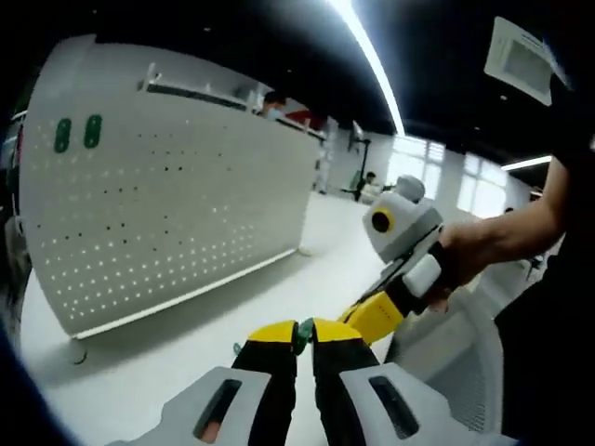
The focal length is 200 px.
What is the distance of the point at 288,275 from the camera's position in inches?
20.09

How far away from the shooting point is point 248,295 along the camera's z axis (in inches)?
15.97

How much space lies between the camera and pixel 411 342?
28.4 cm

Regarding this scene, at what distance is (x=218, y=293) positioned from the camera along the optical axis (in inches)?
15.25

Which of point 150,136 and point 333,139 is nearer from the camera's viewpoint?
point 150,136

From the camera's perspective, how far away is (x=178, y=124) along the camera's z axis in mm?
231

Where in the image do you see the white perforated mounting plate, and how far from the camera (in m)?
(177,204), 0.280 m

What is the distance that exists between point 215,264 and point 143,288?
167 millimetres

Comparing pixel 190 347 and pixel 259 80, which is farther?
pixel 259 80

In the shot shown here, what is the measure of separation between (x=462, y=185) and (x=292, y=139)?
18.355 feet

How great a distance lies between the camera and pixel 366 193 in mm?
3467

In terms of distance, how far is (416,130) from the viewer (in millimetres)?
4205

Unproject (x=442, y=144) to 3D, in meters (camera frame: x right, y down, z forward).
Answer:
(3.894, -2.262, 4.014)

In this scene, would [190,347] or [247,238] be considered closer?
[190,347]

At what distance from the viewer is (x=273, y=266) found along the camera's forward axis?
54.5 cm

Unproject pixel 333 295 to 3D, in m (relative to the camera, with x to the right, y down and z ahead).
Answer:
(0.080, 0.164, 0.456)

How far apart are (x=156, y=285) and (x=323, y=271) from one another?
1.414 feet

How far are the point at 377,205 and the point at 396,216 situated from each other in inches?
0.94
